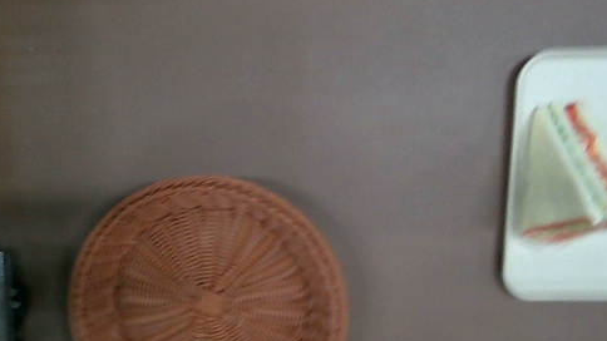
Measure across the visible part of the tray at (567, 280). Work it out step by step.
Actual span ~ 27.2 cm
Edge pixels: (577, 49), (577, 300)
Span in pixels = 300 - 49 = 251 px
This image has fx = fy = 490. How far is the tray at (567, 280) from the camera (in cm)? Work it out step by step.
Depth = focal length * actual span / span in pixels = 490 * 27.2 / 251 = 53.1 cm
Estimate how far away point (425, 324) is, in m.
0.559
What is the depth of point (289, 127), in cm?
52.7
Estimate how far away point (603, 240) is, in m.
0.531
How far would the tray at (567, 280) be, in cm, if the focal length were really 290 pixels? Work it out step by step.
Depth = focal length * actual span / span in pixels = 290 * 27.2 / 251 = 31.4 cm
